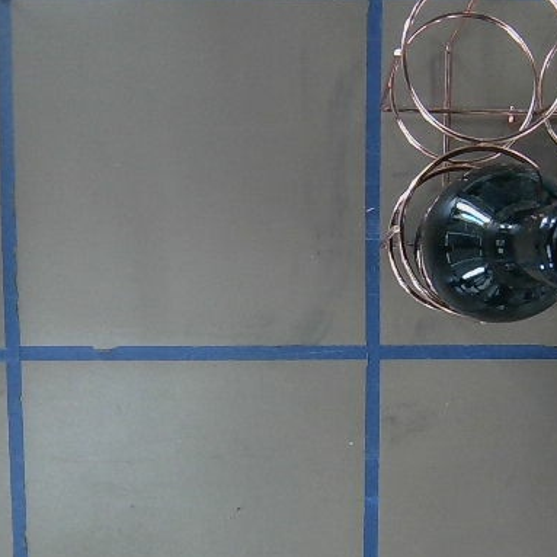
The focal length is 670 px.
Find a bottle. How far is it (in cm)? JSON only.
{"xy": [505, 243], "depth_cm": 26.1}
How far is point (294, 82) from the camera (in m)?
0.444
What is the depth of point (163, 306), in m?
0.456
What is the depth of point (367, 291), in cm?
45.8
